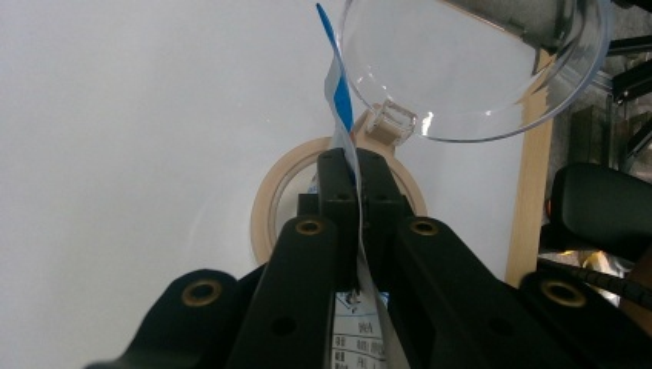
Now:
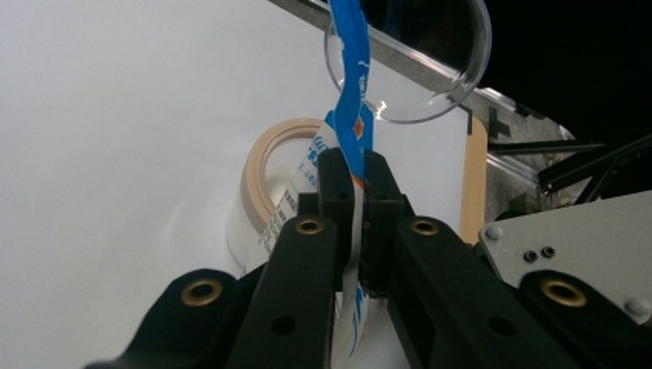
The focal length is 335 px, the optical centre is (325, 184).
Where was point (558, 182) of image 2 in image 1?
[638, 88]
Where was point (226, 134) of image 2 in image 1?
[239, 125]
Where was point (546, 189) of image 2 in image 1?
[621, 98]
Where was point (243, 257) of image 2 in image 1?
hidden
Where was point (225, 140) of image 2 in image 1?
[238, 133]
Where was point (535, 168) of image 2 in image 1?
[610, 72]
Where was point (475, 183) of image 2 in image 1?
[539, 144]
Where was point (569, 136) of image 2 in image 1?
out of view
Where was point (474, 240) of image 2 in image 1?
[532, 216]
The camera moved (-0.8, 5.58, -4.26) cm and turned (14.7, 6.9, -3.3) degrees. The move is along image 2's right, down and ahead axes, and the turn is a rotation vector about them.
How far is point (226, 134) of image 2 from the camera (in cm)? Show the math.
In image 1: (239, 125)
Lens distortion: small
Corrected for the turn = (239, 125) rotated by (-14.7, -6.9, 3.3) degrees = (197, 205)
Disparity in y = 205 - 134 = 71 px
Pixels from centre = 205 - 184 = 21 px
Depth = (focal length * move down - pixels from centre * move ahead) / disparity = (335 * 5.58 - 21 * (-4.26)) / 71 = (1869.3 - (-89.46)) / 71 = 1958.76 / 71 = 27.6 cm
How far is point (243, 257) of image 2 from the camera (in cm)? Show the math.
In image 1: hidden, so can't triangulate
Estimated depth ≈ 22.2 cm
